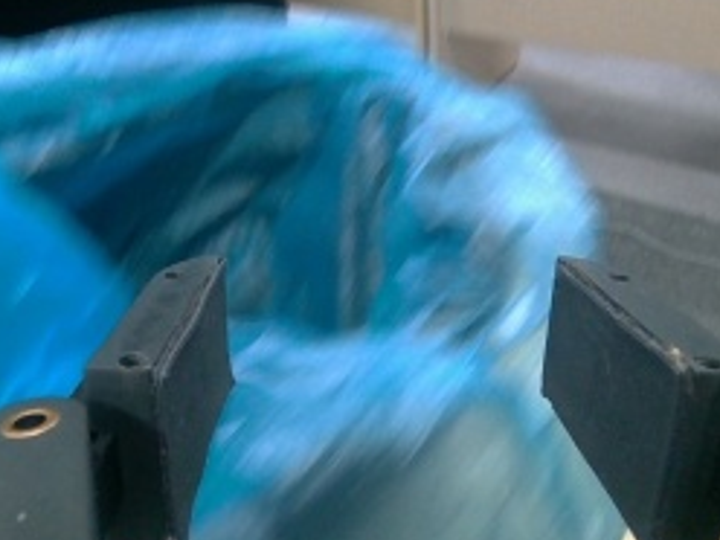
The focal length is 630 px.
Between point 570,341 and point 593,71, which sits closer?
point 570,341

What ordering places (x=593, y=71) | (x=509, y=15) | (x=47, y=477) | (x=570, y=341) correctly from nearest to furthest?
1. (x=47, y=477)
2. (x=570, y=341)
3. (x=509, y=15)
4. (x=593, y=71)

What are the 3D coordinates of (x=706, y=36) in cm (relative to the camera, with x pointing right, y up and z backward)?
(74.1, 50.1, -137.1)

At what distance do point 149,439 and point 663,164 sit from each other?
6.048 ft

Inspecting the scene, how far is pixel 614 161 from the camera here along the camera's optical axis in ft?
5.651

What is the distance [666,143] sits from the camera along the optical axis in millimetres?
1764

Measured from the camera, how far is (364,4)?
178.2cm

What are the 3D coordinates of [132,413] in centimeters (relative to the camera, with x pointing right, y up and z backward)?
(-2.6, -1.7, -7.2)

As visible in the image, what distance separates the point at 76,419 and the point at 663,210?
1.669 m

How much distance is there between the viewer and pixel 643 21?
1.423 m

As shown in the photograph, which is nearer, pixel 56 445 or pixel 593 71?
pixel 56 445

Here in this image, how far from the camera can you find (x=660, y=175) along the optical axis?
1652mm

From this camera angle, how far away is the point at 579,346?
96 millimetres

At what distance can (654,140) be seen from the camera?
5.830ft

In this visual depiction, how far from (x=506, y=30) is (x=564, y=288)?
5.464 ft

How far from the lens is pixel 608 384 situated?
0.290 ft

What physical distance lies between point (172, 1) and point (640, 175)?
4.077 ft

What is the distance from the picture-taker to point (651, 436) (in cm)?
7.9

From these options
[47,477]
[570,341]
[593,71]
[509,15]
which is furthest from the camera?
[593,71]

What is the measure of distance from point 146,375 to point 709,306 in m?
1.441

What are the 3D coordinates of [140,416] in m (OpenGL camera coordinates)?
(-0.025, -0.017, -0.072)
